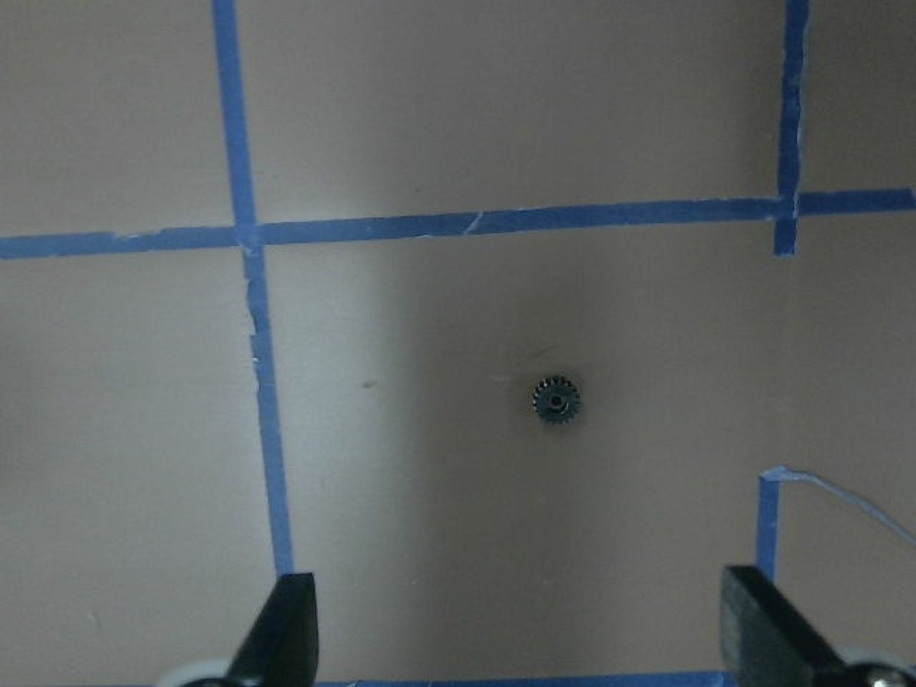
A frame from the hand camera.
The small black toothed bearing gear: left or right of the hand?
right
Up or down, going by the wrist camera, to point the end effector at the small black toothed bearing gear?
up
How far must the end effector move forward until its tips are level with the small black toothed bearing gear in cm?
approx. 15.6cm
